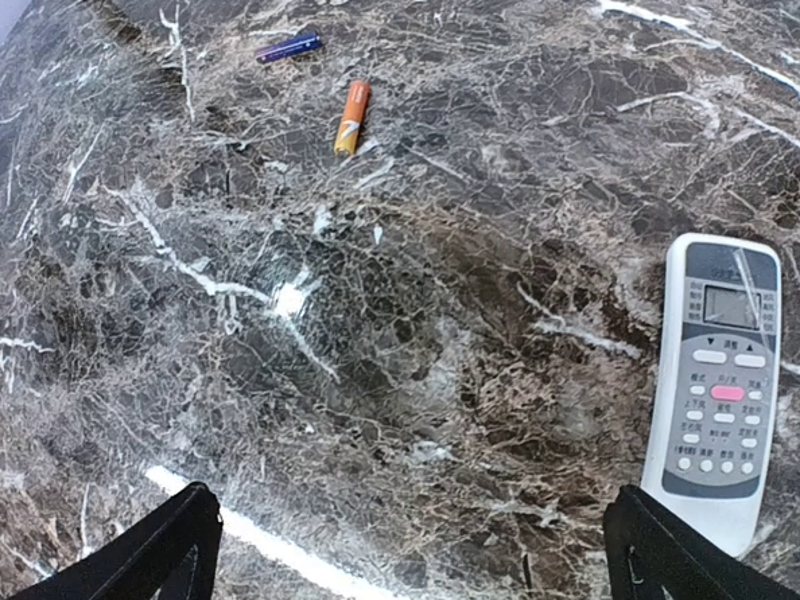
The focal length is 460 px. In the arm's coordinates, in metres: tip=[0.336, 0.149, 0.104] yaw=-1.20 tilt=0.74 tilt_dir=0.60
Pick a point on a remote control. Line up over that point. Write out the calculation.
Remote control: pixel (711, 431)
Spot straight below the gripper: (461, 467)
Error right in the image ~ 0.101 m
Error up in the image ~ 0.009 m
Image right, in the arm's axes = (cos(yaw), sin(yaw)) = (cos(-1.20), sin(-1.20)) = (0.362, -0.932)
Image up, in the arm's axes = (-sin(yaw), cos(yaw)) = (0.932, 0.362)
Move = error right * image right + error up * image up = 0.101 * (0.362, -0.932) + 0.009 * (0.932, 0.362) = (0.045, -0.091) m
New position = tip + move = (0.336, 0.149) + (0.045, -0.091) = (0.381, 0.058) m
Length of the move = sqrt(0.045**2 + (-0.091)**2) = 0.102 m
Lined up before moving (within 0.02 m)? 0.102 >= 0.02, so no
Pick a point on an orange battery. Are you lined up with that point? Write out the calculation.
Orange battery: pixel (358, 97)
Spot straight below the gripper: (461, 467)
Error right in the image ~ -0.047 m
Error up in the image ~ 0.182 m
Image right, in the arm's axes = (cos(yaw), sin(yaw)) = (cos(-1.20), sin(-1.20)) = (0.362, -0.932)
Image up, in the arm's axes = (-sin(yaw), cos(yaw)) = (0.932, 0.362)
Move = error right * image right + error up * image up = -0.047 * (0.362, -0.932) + 0.182 * (0.932, 0.362) = (0.153, 0.110) m
New position = tip + move = (0.336, 0.149) + (0.153, 0.110) = (0.489, 0.259) m
Length of the move = sqrt(0.153**2 + 0.110**2) = 0.188 m
Lined up (within 0.02 m)? 0.188 >= 0.02, so no
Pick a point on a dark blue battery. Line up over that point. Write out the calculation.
Dark blue battery: pixel (305, 43)
Spot straight below the gripper: (461, 467)
Error right in the image ~ -0.087 m
Error up in the image ~ 0.237 m
Image right, in the arm's axes = (cos(yaw), sin(yaw)) = (cos(-1.20), sin(-1.20)) = (0.362, -0.932)
Image up, in the arm's axes = (-sin(yaw), cos(yaw)) = (0.932, 0.362)
Move = error right * image right + error up * image up = -0.087 * (0.362, -0.932) + 0.237 * (0.932, 0.362) = (0.189, 0.167) m
New position = tip + move = (0.336, 0.149) + (0.189, 0.167) = (0.525, 0.316) m
Length of the move = sqrt(0.189**2 + 0.167**2) = 0.252 m
Lined up before moving (within 0.02 m)? 0.252 >= 0.02, so no
